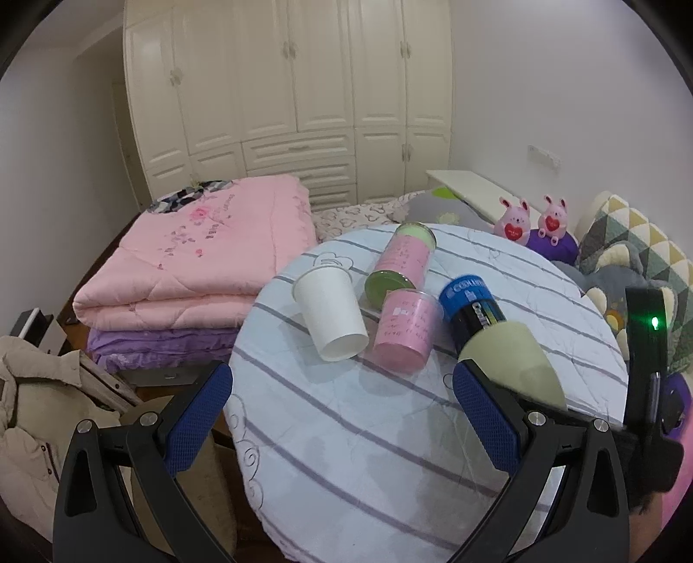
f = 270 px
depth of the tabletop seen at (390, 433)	20.9 centimetres.
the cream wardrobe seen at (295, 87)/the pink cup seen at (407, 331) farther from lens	The cream wardrobe.
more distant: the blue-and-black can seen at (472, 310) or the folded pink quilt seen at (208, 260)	The folded pink quilt.
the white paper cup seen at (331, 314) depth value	25.8 centimetres.
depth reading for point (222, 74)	119.3 centimetres.
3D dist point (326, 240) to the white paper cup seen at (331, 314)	106.4 centimetres.
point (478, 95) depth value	125.7 centimetres.
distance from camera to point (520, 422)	6.1 centimetres.
